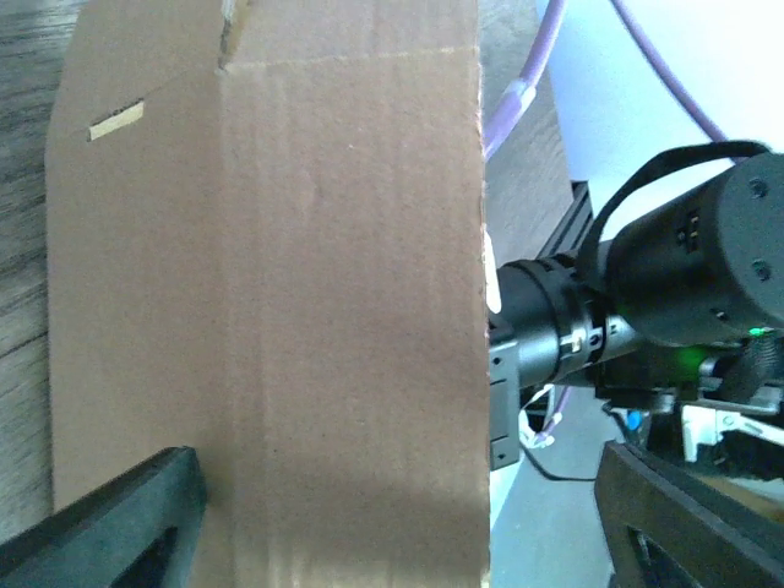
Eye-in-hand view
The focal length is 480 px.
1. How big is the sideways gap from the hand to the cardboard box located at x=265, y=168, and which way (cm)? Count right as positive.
-2.3
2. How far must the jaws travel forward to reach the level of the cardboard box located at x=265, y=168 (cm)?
1.0
